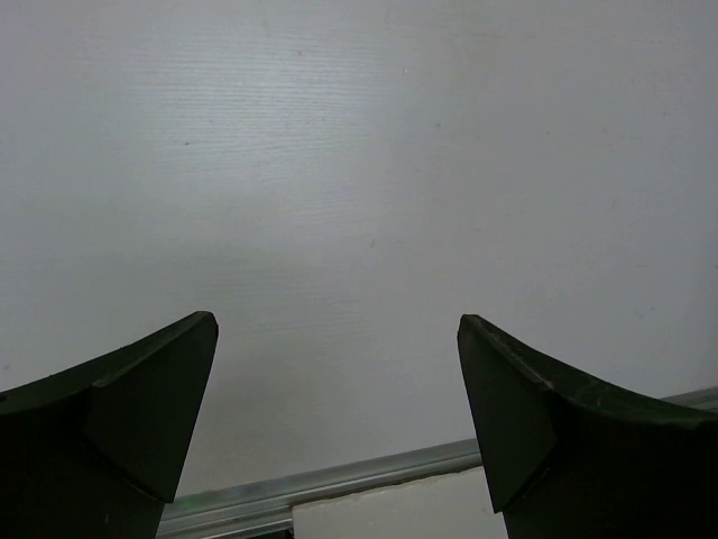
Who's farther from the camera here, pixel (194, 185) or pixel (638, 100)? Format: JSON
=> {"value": "pixel (638, 100)"}
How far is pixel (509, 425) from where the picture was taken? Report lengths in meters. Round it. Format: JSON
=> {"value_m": 0.10}
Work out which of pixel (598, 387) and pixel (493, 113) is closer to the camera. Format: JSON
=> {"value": "pixel (598, 387)"}
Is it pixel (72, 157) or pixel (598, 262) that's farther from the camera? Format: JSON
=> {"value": "pixel (598, 262)"}
